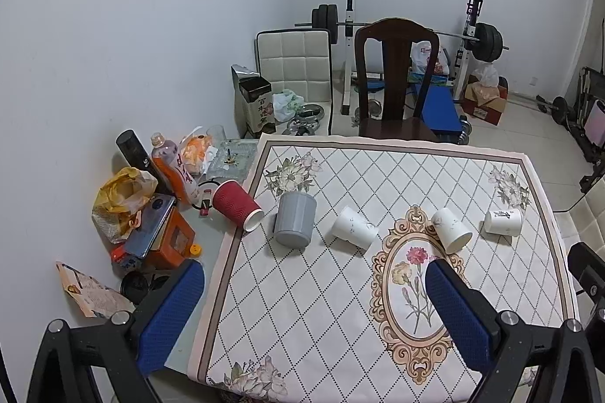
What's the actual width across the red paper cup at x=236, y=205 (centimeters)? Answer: 7.4 cm
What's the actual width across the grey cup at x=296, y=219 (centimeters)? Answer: 8.2 cm
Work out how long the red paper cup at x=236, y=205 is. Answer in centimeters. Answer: 13.2 cm
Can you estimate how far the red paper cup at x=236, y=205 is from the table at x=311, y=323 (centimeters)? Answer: 30.1 cm
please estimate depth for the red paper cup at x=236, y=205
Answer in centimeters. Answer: 58.7 cm
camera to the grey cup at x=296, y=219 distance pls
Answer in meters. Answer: 0.546 m
